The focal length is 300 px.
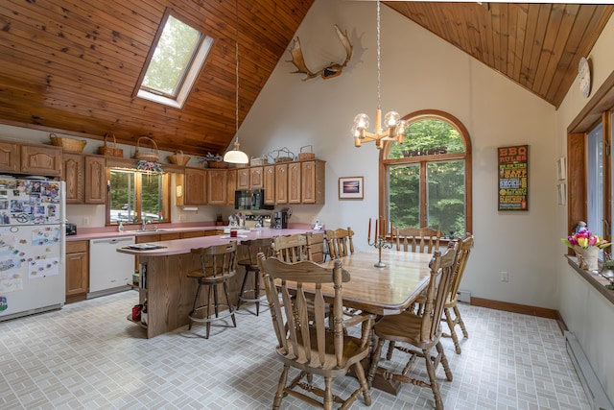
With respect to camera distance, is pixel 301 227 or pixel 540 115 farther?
pixel 301 227

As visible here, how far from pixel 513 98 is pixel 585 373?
2.97 metres

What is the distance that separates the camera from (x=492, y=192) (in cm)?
382

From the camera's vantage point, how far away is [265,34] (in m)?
5.18

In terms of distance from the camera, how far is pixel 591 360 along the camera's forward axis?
217cm

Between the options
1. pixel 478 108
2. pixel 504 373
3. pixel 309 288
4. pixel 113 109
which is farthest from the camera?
pixel 113 109

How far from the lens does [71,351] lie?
2.72 meters

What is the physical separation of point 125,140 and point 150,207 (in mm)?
1271

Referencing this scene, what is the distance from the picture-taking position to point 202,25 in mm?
4473

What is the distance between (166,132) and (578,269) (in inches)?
235

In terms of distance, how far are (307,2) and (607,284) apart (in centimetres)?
550

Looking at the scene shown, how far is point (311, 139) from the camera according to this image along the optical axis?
5.40m

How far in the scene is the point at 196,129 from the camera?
19.2 feet

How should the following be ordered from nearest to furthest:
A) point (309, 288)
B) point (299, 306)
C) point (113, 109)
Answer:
point (299, 306) → point (309, 288) → point (113, 109)

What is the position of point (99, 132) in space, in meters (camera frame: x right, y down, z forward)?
(-3.38, -1.17, 4.90)

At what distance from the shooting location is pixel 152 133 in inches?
213

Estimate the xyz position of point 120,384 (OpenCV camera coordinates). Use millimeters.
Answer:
(-1374, 1321, 2221)

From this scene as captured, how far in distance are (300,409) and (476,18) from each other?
3656mm

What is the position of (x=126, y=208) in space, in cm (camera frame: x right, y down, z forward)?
(-320, 7, 534)

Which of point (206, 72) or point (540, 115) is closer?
point (540, 115)

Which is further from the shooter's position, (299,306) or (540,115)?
(540,115)

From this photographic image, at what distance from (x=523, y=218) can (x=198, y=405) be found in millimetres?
3896

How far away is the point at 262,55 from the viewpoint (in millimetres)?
5480
